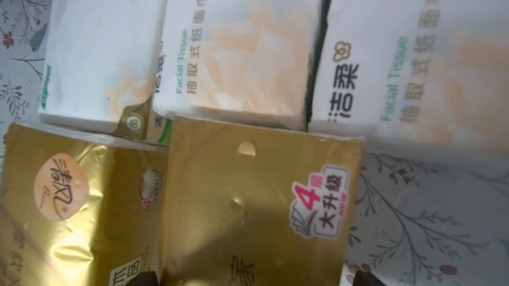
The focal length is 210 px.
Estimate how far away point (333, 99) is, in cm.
9.2
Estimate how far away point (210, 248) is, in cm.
8.1
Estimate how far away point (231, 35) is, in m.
0.103
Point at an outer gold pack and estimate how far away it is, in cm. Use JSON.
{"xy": [281, 270], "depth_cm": 7.4}
